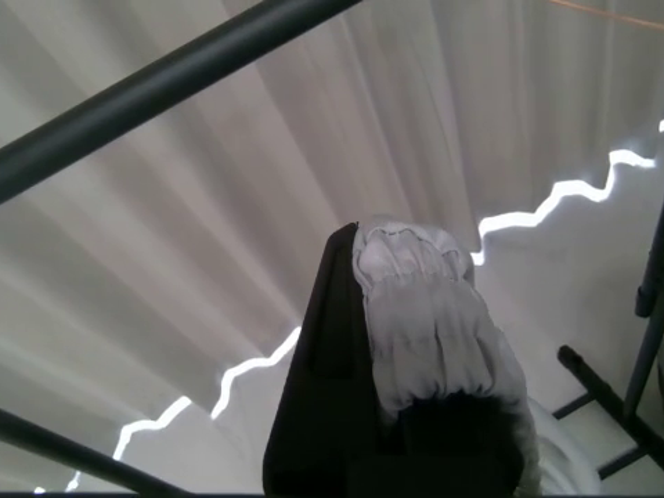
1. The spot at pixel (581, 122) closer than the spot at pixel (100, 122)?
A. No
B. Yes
A
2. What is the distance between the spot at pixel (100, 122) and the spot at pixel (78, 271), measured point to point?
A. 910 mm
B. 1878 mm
A
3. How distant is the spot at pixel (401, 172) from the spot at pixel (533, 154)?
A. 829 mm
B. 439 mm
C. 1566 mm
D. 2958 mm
B
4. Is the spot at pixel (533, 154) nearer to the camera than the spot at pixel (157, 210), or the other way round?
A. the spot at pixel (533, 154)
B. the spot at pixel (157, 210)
B
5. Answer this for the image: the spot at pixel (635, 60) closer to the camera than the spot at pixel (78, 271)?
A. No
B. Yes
A
